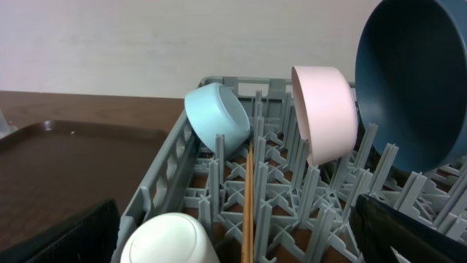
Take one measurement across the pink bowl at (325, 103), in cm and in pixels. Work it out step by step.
Actual size ≈ 9.8 cm
Edges: (317, 66), (334, 158)
Size in the image = √((334 − 317)² + (158 − 66)²) = 94 px
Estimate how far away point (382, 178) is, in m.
0.304
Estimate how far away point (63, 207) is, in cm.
30.6
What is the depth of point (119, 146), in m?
0.431
